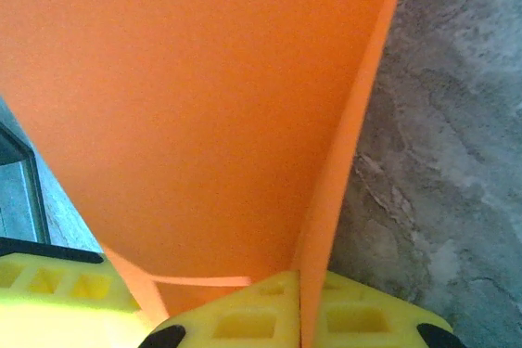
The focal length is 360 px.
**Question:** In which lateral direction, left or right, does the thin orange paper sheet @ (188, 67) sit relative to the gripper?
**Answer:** Easy: left.

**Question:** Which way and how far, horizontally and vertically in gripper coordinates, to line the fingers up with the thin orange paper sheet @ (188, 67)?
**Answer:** Shift 2.6 cm left and 5.4 cm up.

